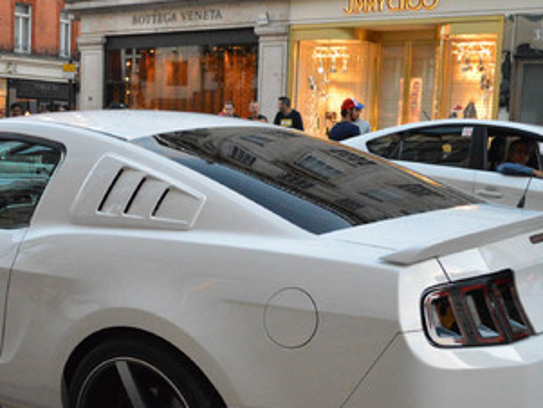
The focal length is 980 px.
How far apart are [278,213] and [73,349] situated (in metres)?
0.96

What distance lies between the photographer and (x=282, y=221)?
3.50 metres

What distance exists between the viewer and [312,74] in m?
23.7

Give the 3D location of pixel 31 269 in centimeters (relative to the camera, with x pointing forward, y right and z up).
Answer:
(389, -97, -26)

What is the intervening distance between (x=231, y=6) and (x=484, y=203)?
68.6 feet

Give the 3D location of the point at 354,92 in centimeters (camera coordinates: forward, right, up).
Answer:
(2329, 190, 256)

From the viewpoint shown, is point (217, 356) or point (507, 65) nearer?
point (217, 356)

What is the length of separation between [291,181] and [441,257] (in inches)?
33.3

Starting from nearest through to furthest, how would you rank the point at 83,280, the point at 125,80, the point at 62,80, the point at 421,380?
1. the point at 421,380
2. the point at 83,280
3. the point at 125,80
4. the point at 62,80

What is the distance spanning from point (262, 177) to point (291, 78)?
20.2 meters

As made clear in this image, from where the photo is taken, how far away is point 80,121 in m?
4.32

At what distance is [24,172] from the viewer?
425 centimetres

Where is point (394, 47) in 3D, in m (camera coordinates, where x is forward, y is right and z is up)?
(23.13, 2.78, 3.55)

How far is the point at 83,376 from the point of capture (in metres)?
3.67

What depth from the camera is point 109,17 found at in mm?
27321

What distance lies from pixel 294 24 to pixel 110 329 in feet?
67.5

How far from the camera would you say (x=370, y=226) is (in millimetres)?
3568

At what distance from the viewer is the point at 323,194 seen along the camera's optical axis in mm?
3824

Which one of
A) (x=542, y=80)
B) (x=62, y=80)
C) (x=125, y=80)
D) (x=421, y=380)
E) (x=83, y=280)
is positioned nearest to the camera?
(x=421, y=380)

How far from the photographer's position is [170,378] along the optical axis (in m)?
3.42

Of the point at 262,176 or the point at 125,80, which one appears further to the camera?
the point at 125,80

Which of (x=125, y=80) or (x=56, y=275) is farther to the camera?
(x=125, y=80)

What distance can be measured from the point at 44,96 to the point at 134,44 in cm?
2036
